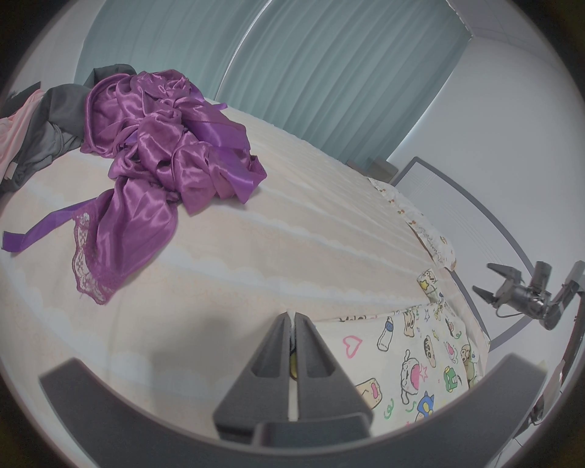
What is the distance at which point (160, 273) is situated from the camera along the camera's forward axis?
0.084 m

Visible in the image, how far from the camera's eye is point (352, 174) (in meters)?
0.917

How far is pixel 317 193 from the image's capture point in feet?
1.039

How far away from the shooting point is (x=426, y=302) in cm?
24.6

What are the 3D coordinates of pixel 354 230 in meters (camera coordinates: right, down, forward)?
(0.116, -0.006, 0.282)

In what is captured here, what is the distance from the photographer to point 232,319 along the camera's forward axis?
0.297 ft

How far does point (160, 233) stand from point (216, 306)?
6.6 cm

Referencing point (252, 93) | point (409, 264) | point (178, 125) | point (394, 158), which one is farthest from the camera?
point (394, 158)

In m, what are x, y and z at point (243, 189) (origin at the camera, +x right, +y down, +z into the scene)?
(-0.046, -0.043, 0.146)

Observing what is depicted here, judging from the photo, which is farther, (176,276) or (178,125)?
(178,125)

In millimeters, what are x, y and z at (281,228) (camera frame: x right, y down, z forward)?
(-12, -6, 180)

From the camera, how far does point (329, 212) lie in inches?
10.98

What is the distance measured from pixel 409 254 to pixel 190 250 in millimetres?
512

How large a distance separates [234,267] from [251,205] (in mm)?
89

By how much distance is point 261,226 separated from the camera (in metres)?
0.165

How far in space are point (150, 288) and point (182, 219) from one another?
0.067 meters

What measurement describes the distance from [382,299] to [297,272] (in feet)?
0.421

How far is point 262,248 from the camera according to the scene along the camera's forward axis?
145mm

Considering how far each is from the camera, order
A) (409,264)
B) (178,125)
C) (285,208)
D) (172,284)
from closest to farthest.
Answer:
1. (172,284)
2. (178,125)
3. (285,208)
4. (409,264)

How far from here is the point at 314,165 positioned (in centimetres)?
50.9

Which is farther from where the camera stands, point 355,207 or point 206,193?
point 355,207

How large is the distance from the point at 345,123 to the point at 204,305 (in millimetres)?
1533

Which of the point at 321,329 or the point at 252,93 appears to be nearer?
the point at 321,329
